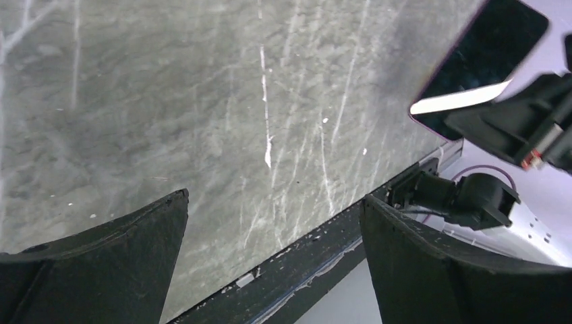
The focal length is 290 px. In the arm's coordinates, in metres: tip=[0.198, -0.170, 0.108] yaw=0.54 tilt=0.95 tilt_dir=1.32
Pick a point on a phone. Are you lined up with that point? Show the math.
Phone: pixel (503, 35)
Going straight down, the gripper lands at: (182, 160)
Offset right in the image ≈ 0.280 m
Offset up in the image ≈ 0.105 m
Image right, in the arm's axes = (cos(yaw), sin(yaw)) = (cos(0.54), sin(0.54)) = (0.858, 0.514)
Image up, in the arm's axes = (-sin(yaw), cos(yaw)) = (-0.514, 0.858)
Move = offset right · image right + offset up · image up = 0.280 · (0.858, 0.514) + 0.105 · (-0.514, 0.858) = (0.186, 0.234) m
Goal = tip + move = (0.198, -0.170) + (0.186, 0.234) = (0.384, 0.064) m
Distance to move = √(0.186² + 0.234²) = 0.299 m
Lined up (within 0.02 m)? 0.299 ≥ 0.02, so no
